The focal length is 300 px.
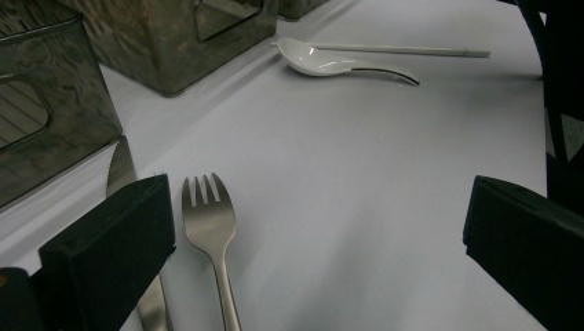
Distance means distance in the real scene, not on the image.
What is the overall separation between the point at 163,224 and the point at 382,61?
288mm

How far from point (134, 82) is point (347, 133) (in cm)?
17.5

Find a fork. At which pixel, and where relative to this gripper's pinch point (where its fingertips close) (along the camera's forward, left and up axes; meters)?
[210, 228], offset (0.027, 0.048, -0.022)

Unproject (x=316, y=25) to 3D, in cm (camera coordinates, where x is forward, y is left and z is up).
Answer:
(34.3, -2.8, 16.1)

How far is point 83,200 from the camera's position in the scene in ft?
0.54

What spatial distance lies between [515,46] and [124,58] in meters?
0.43

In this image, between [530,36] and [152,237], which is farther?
[530,36]

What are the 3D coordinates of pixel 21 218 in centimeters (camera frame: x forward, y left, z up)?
(15.4, 14.0, -2.7)

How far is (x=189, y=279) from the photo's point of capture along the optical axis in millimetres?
144

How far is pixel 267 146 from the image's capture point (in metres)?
0.21

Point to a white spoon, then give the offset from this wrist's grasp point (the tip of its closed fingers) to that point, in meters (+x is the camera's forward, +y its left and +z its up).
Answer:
(324, 61), offset (0.159, -0.020, 0.103)

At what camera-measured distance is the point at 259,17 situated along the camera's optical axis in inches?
10.78

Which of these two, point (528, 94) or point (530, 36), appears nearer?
point (528, 94)

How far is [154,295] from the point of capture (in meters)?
0.14

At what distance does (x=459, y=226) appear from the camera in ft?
0.59

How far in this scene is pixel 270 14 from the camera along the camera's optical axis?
0.29 meters

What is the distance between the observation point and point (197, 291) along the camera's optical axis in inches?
5.52

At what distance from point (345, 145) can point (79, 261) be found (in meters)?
0.18
